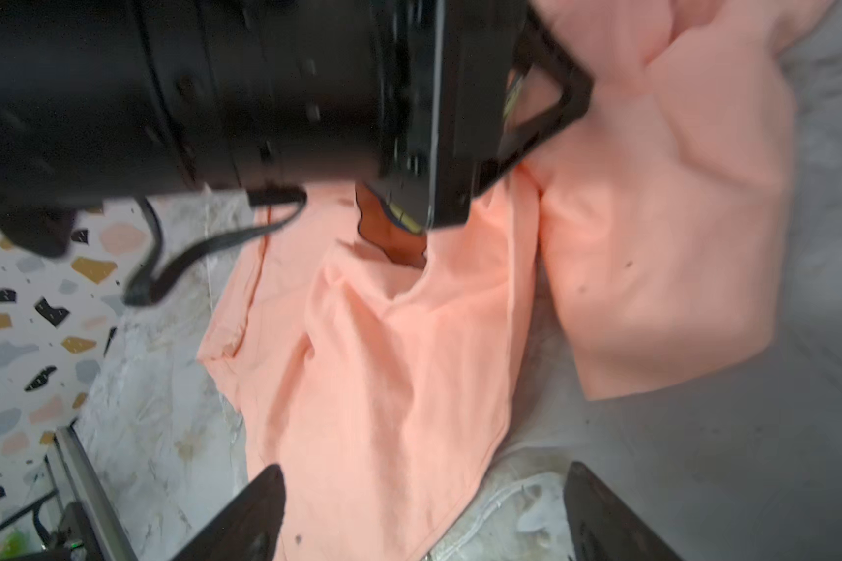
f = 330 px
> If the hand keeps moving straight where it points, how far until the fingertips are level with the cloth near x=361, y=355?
4.5 in
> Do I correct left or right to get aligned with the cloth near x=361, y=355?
left
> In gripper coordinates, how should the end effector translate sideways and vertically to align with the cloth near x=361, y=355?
left: 1.6 in, down: 1.7 in
